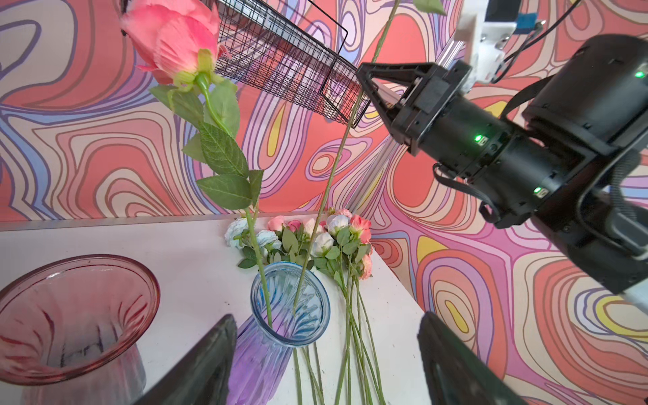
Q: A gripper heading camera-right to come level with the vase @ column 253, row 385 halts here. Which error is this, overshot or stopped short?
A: overshot
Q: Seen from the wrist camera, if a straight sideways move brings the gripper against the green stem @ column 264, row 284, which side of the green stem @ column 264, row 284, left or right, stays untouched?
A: left
